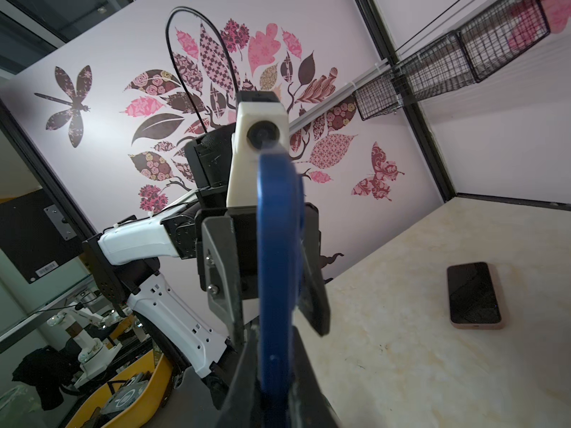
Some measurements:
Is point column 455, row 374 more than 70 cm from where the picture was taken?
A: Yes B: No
B
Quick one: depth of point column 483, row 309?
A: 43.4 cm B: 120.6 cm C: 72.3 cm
A
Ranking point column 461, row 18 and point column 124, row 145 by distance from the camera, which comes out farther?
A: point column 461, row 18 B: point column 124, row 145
B
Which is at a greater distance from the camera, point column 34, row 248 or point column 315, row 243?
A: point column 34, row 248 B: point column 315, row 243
A
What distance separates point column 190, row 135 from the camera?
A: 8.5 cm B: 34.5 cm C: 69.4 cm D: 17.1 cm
C
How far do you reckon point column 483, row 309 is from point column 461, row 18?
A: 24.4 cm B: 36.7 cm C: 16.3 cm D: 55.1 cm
D
